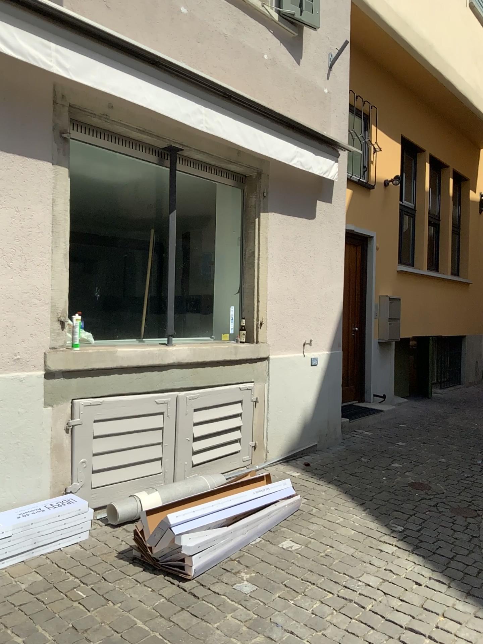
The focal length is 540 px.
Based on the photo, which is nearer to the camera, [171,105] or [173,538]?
[173,538]

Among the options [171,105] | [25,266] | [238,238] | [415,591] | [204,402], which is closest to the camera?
[415,591]

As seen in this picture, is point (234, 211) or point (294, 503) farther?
point (234, 211)

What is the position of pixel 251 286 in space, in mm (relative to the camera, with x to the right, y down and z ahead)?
(81, -299, 4820)

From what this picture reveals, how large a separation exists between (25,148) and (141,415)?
1898mm

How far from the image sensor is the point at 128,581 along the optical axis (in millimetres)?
2785

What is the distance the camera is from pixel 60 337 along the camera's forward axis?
132 inches

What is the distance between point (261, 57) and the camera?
472 cm

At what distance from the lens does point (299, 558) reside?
314 cm

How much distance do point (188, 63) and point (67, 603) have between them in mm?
3626

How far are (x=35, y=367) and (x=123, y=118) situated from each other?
5.88 ft

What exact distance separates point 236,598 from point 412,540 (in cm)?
135

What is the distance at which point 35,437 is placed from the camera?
3.23 meters

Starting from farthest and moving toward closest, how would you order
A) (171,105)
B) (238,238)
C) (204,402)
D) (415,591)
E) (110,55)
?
(238,238), (204,402), (171,105), (110,55), (415,591)

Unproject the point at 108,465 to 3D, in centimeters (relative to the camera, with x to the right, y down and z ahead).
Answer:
(-91, 99, 365)

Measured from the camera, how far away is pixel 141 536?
3.04m

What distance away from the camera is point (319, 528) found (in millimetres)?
3551

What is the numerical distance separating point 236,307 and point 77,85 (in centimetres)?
231

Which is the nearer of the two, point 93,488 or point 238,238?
point 93,488

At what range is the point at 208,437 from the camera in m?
4.37

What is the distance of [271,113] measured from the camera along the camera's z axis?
468 cm

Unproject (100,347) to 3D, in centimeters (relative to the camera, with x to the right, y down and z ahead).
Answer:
(-97, 18, 366)

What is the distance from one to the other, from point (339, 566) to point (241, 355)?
1.98 metres
